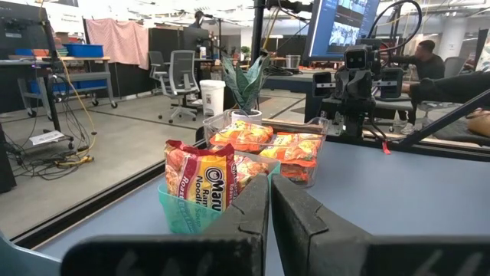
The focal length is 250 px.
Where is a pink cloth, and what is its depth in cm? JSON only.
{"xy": [121, 35], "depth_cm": 512.2}
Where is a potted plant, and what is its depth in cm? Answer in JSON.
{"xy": [243, 83], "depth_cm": 71.4}
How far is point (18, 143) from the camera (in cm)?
268.7
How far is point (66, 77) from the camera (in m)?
2.791
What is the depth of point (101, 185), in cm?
210.7
